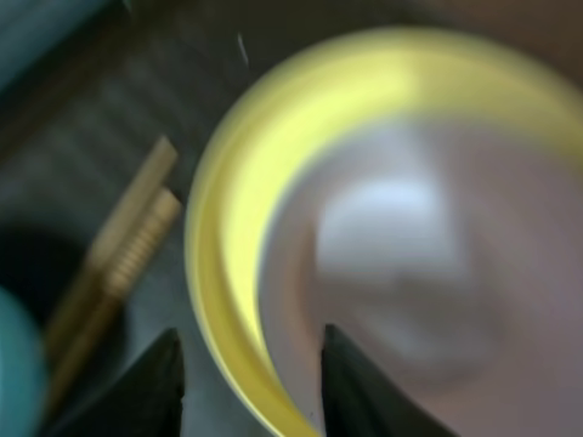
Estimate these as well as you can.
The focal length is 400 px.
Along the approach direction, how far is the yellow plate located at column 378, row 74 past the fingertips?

Close to 12.0 cm.

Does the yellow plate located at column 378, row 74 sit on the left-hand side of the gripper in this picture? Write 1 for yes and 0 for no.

0

